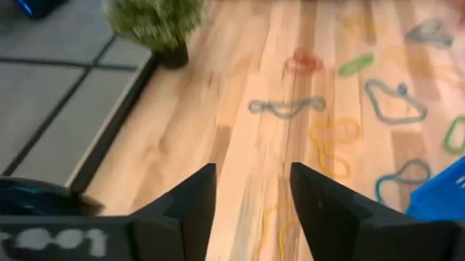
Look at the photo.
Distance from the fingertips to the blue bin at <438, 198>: 34 centimeters.
